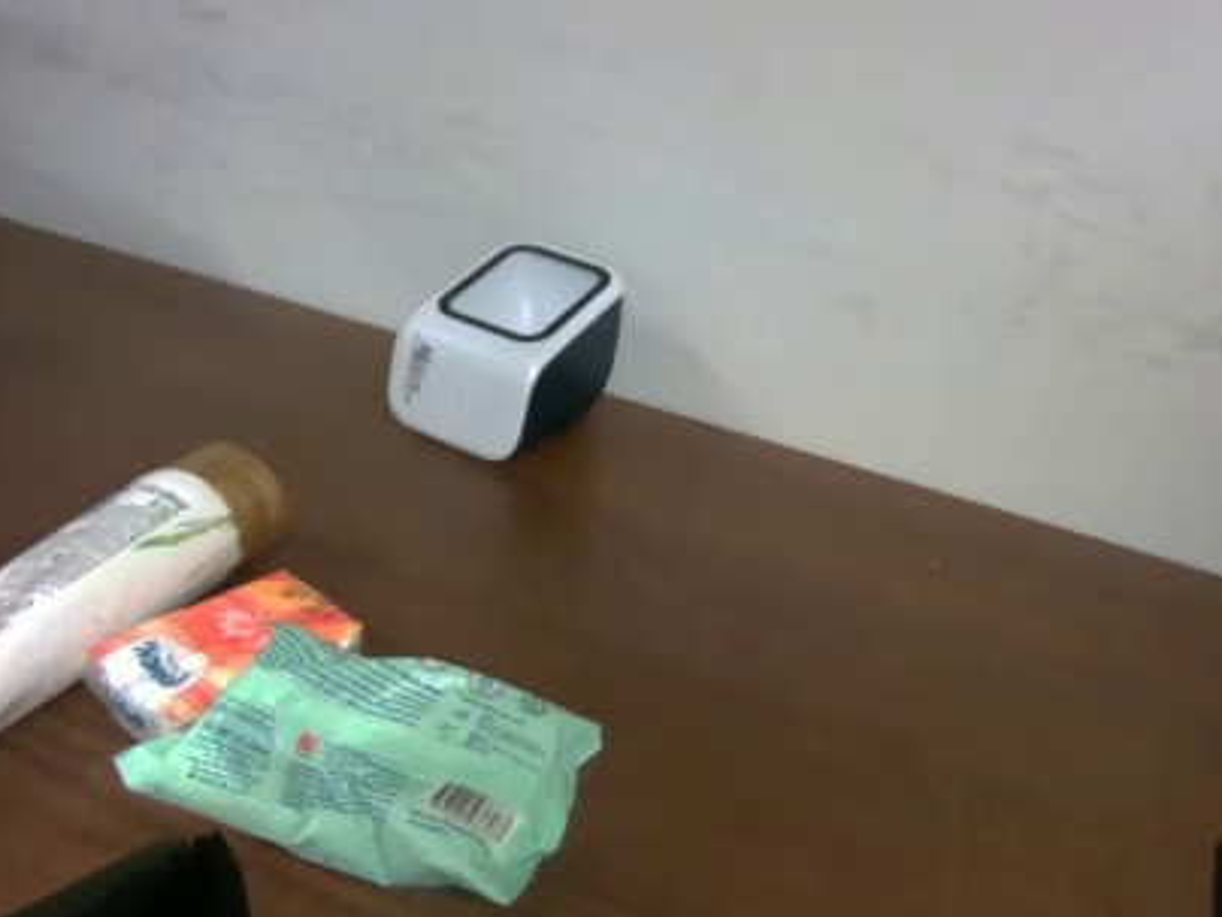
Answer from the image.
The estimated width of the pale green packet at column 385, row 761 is 63 millimeters.
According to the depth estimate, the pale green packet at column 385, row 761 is 290 millimeters from the camera.
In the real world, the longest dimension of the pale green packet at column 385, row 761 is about 108 millimeters.
